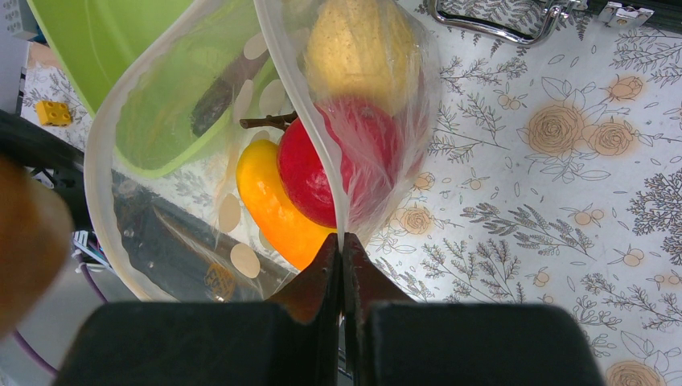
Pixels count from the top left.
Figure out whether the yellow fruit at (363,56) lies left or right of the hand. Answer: It's right for the yellow fruit at (363,56).
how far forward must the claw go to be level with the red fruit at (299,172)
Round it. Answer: That'd be 6 centimetres.
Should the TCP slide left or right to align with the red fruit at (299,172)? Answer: From what I can see, left.
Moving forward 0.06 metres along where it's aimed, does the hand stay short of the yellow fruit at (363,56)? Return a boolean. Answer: True
